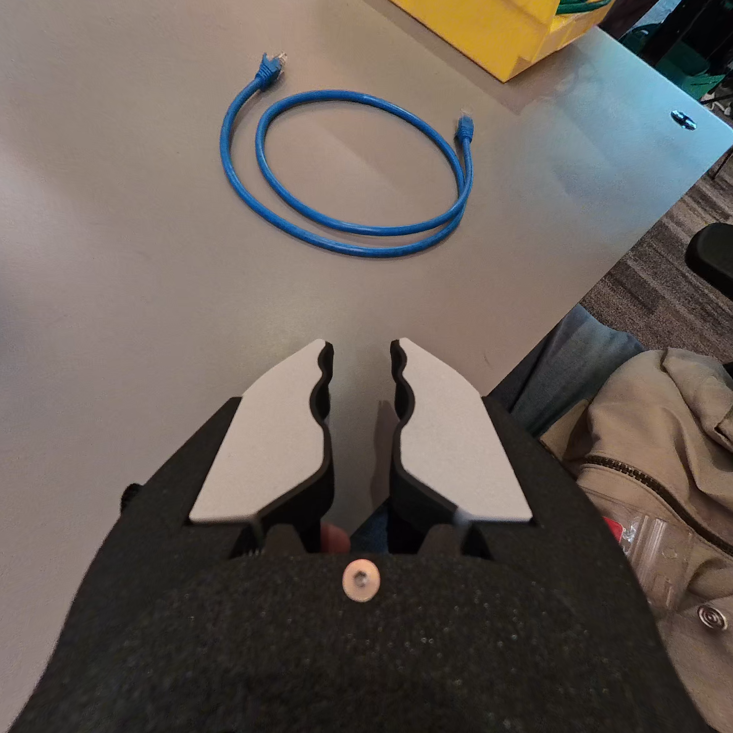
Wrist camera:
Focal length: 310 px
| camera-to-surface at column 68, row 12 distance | 9.1in |
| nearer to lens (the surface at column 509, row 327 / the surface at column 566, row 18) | The surface at column 509, row 327 |
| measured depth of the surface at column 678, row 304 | 51.6in |
